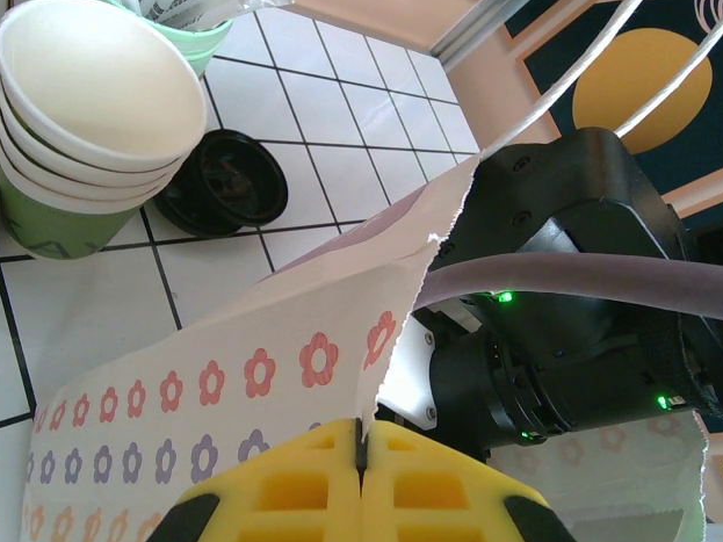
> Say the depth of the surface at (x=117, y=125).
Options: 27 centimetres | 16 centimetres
27 centimetres
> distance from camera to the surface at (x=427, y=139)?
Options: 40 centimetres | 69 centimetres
69 centimetres
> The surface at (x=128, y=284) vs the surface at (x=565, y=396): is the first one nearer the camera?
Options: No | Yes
No
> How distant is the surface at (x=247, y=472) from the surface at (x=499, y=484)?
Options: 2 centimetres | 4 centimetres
4 centimetres
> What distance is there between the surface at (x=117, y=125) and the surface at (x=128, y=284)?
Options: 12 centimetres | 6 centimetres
12 centimetres
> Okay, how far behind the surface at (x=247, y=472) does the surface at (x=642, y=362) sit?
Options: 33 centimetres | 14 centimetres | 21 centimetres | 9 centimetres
9 centimetres
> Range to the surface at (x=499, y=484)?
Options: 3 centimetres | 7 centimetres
7 centimetres
